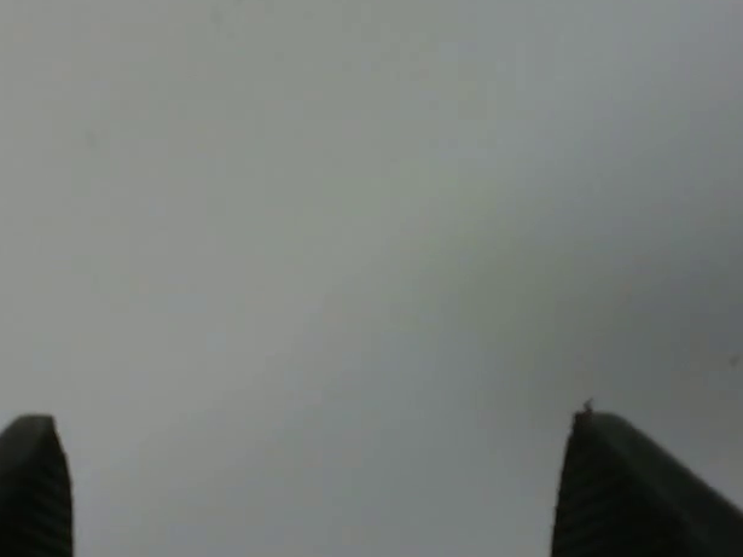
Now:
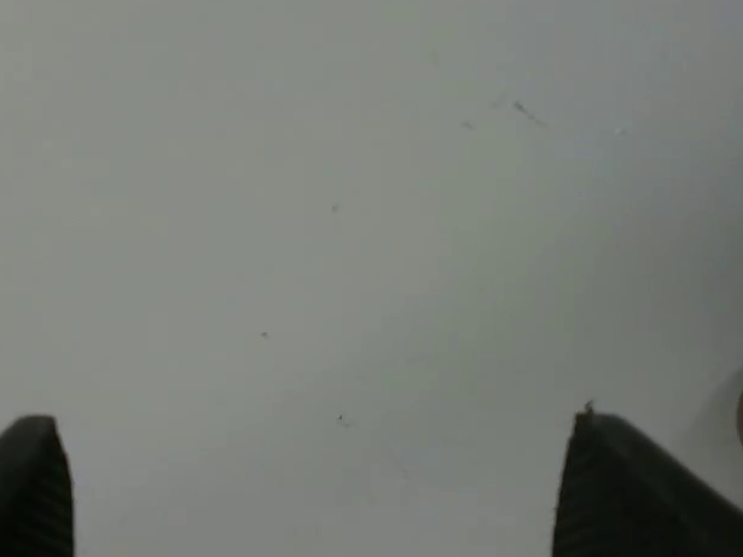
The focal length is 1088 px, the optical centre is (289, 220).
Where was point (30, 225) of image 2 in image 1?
[268, 455]
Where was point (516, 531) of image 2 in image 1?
out of view
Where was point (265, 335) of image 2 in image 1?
hidden
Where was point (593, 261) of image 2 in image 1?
out of view
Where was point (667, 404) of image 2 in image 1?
out of view
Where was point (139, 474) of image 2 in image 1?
out of view
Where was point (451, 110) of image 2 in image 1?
out of view
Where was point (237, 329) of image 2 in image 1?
hidden
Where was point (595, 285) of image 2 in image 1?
out of view
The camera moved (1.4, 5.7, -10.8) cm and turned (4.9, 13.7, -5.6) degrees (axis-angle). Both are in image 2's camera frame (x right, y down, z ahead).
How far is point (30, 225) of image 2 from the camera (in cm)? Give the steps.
In image 1: (268, 455)
Lens distortion: small
Corrected for the turn = (268, 455) rotated by (-4.9, -13.7, 5.6) degrees = (-31, 549)
Disparity in y = 549 - 225 = 324 px
Pixels from centre = 549 - 220 = 329 px
Depth = (focal length * move down - pixels from centre * move ahead) / disparity = (1088 * 5.7 - 329 * (-10.8)) / 324 = (6201.6 - (-3553.2)) / 324 = 9754.8 / 324 = 30.1 cm
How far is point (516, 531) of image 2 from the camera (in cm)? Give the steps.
In image 1: out of view, so can't triangulate
Depth by eye ≈ 41.2 cm
